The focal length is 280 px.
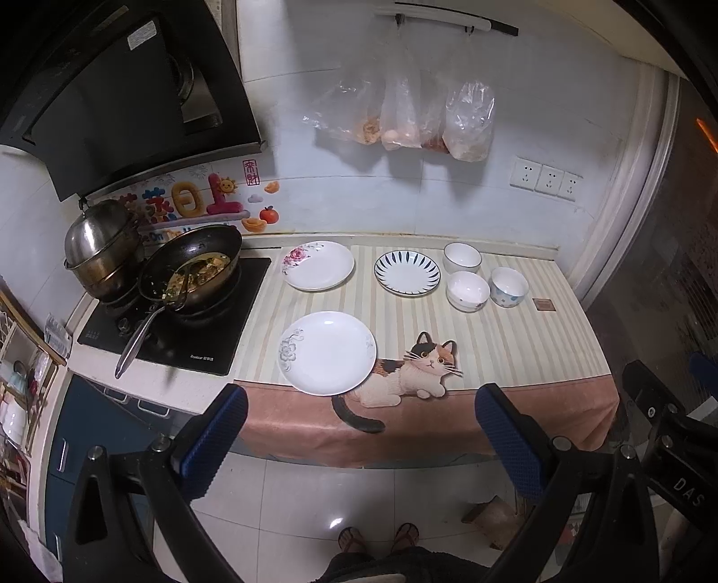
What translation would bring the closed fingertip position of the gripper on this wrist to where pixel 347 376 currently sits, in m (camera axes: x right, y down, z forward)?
(-0.028, 0.112, 0.416)

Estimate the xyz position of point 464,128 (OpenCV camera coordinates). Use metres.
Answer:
(0.204, -0.349, 0.440)

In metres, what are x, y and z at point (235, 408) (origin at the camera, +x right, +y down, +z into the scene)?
(-0.053, 0.044, 0.103)

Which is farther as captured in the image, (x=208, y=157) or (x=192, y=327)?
(x=192, y=327)

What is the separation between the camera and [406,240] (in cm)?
81.9

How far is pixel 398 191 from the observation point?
71.0cm

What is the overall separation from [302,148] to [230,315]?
0.467m

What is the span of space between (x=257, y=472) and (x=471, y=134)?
4.742 feet

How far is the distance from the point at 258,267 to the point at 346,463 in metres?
0.593

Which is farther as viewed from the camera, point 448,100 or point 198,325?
point 198,325

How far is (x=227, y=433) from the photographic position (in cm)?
9.4

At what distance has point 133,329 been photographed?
0.607 metres

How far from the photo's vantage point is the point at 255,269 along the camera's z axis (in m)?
0.773

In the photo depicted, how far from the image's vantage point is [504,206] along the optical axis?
71.1 centimetres

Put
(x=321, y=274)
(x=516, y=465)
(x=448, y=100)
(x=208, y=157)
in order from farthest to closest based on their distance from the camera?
(x=321, y=274) → (x=208, y=157) → (x=448, y=100) → (x=516, y=465)

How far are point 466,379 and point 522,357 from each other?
0.169 meters

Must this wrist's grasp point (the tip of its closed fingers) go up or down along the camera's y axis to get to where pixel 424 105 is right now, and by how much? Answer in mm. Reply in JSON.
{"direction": "up", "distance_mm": 466}

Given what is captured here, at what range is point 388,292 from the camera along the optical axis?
0.713 meters

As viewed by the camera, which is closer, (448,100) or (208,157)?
(448,100)

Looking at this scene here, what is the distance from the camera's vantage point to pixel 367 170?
0.666 metres

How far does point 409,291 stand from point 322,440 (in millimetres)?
426

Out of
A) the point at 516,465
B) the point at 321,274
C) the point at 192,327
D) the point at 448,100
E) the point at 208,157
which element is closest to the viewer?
the point at 516,465

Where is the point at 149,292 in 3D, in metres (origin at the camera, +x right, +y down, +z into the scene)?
(-0.538, -0.030, 0.550)

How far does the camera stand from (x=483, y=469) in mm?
1038

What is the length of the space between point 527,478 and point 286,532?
127.0cm

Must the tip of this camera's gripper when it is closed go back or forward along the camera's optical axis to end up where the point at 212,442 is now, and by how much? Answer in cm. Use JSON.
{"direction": "back", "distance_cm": 4.9}

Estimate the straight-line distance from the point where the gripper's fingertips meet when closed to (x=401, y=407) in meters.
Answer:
0.419
